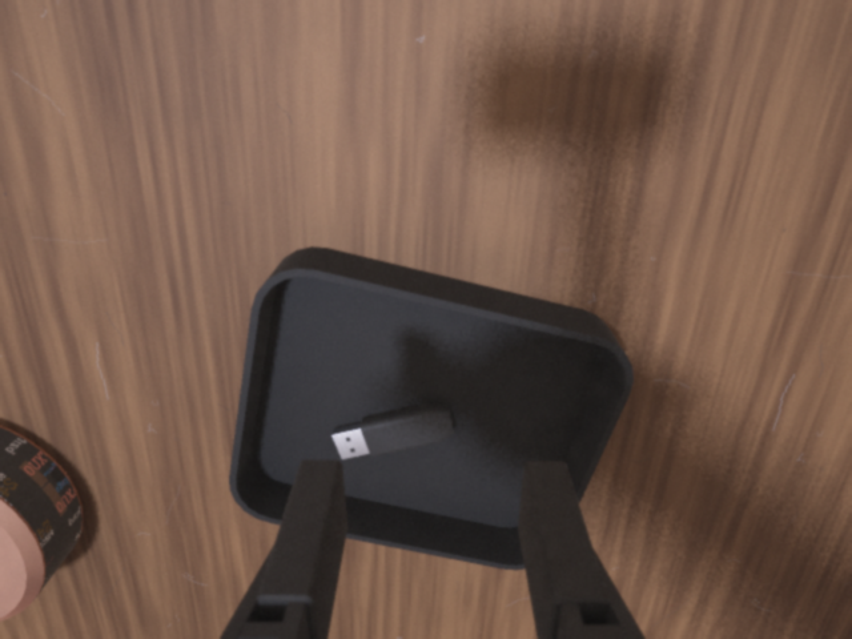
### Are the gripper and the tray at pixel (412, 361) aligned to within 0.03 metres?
yep

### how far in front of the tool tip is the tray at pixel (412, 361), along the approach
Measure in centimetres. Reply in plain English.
For the fingertips to be even with the tray at pixel (412, 361), the arm must advance 8.6 centimetres.

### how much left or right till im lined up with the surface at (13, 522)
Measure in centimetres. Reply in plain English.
The lateral shift required before the jaws line up with the surface at (13, 522) is 15.3 centimetres to the left.

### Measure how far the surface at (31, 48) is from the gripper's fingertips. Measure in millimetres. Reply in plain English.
From the fingertips, the distance to the surface at (31, 48) comes to 178 millimetres.

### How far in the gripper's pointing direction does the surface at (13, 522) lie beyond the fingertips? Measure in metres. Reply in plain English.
Only counting the approach direction, the surface at (13, 522) is forward of the fingertip plane by 0.056 metres.

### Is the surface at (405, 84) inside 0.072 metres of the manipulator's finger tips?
nope

